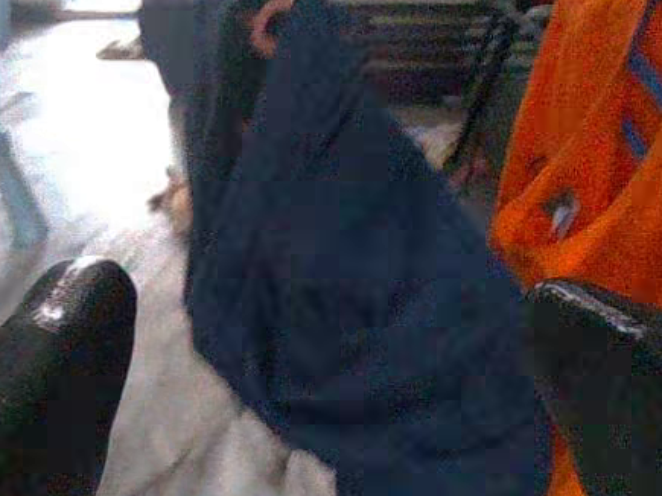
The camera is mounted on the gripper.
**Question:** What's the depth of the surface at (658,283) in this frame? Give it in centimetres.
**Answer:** 38.3 centimetres

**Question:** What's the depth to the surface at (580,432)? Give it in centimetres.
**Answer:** 8.8 centimetres

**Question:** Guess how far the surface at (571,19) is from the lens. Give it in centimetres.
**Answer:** 47.9 centimetres

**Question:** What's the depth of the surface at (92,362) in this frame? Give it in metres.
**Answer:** 0.080 metres

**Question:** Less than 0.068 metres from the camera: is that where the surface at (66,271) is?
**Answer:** nope

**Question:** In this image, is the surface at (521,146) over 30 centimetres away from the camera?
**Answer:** yep

